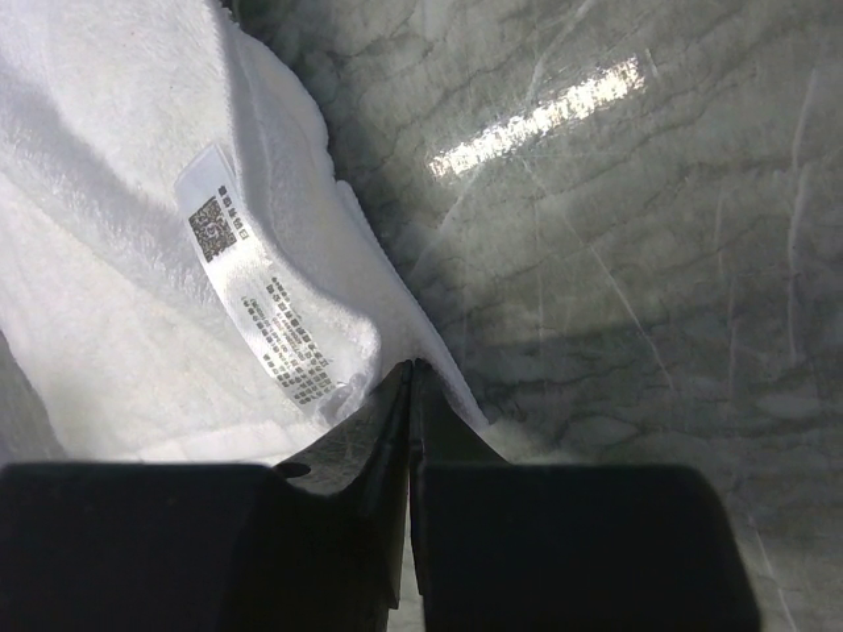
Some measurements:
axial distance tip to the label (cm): 3.0
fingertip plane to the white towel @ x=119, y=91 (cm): 8.2
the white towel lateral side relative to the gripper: left
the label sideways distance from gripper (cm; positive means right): -5.3
